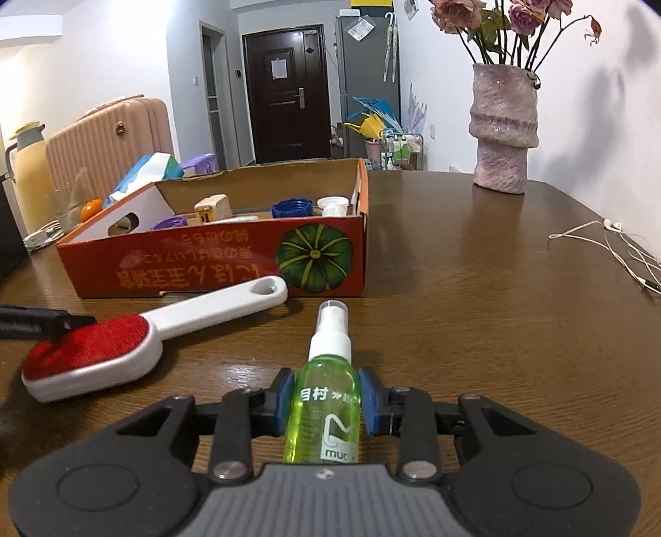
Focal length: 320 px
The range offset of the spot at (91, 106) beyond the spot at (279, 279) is 78.3 inches.
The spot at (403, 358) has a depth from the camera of 8.0 inches.
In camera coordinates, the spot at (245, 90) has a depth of 166.5 inches.
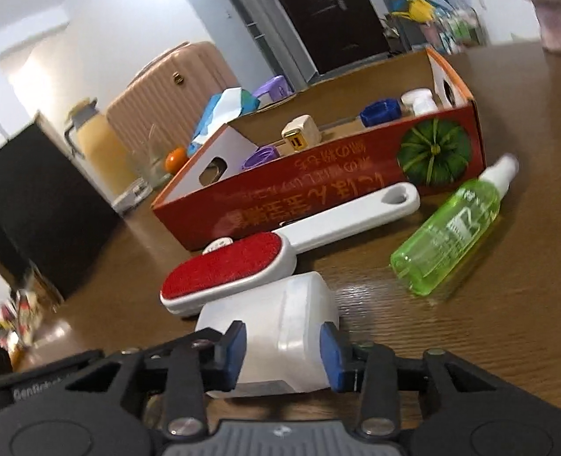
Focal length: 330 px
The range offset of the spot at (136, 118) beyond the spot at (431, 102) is 14.5 inches.
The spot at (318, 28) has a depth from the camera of 162.7 inches.
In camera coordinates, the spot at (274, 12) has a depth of 153.9 inches.
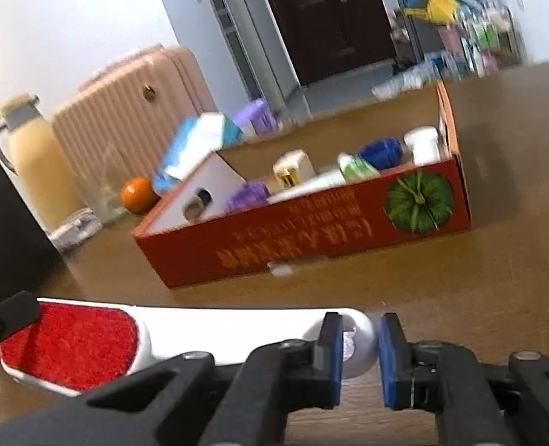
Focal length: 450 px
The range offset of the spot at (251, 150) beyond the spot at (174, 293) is 5.4 inches.
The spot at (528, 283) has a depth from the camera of 10.8 inches.
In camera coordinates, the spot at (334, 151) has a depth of 23.0 inches.
